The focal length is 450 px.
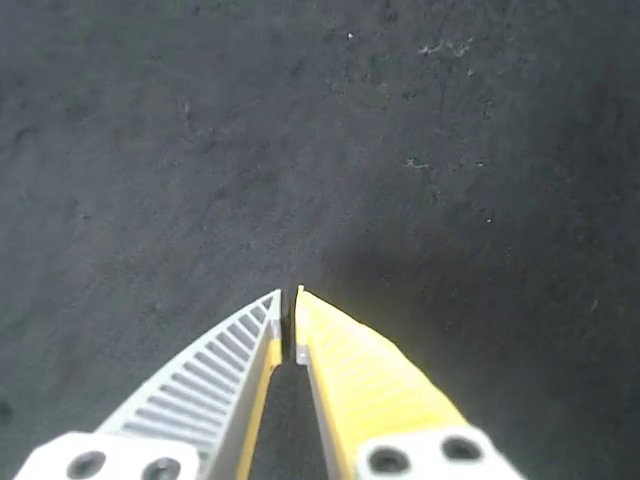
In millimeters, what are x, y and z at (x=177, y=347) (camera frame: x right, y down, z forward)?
(-47, 40, 161)

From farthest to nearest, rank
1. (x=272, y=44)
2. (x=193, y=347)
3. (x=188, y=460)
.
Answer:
(x=272, y=44) > (x=193, y=347) > (x=188, y=460)

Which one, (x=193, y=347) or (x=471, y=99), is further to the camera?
(x=471, y=99)

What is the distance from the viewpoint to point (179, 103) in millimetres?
149

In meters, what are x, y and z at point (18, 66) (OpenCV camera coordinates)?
(-0.095, -0.055, 0.149)

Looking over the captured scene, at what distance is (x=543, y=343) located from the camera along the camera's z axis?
156 millimetres

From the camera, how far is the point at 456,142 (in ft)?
0.484

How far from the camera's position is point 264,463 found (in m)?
0.166

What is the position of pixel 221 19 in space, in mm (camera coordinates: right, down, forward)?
(-28, -68, 145)

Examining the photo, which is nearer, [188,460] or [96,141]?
[188,460]

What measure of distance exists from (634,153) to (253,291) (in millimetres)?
133

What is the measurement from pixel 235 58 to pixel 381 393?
11.1 centimetres

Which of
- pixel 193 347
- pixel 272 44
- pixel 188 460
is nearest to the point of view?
pixel 188 460

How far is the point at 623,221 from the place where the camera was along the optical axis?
15.0 cm

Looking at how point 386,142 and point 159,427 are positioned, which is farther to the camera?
point 386,142

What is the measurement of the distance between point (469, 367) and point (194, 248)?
0.340 ft

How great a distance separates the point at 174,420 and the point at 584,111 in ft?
0.483

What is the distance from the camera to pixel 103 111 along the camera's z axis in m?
0.150

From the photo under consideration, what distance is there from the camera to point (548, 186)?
149 mm

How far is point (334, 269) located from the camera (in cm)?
15.5

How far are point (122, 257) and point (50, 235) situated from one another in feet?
0.084

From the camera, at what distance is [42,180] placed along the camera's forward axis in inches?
6.06

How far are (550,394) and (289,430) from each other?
92 millimetres
